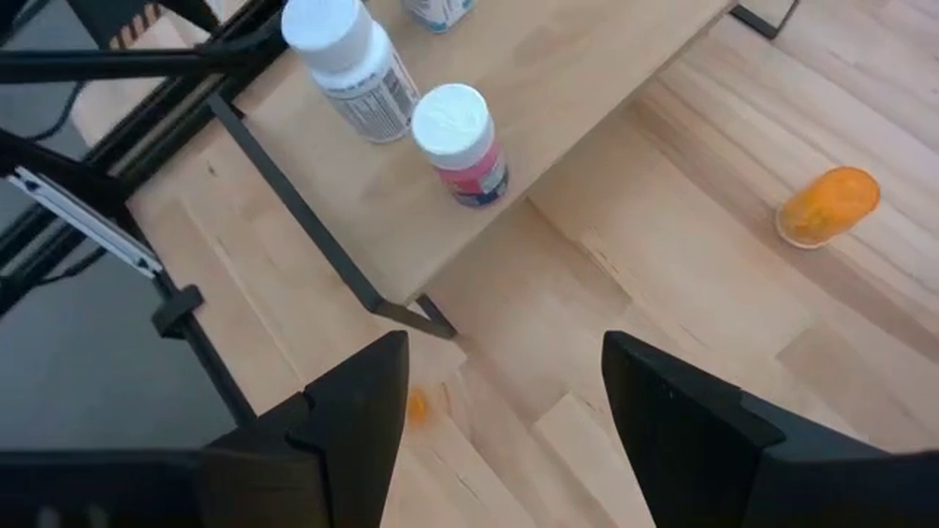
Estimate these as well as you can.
If the photo were rotated 180 degrees, which side of the pink-bodied bottle at (451, 125) would the orange bottle at (829, 206) be on, left or right?
=> left
To make the white bottle at (341, 41)'s bounding box enclose the orange bottle at (829, 206) as well, do you extend it on the right or left side?
=> right
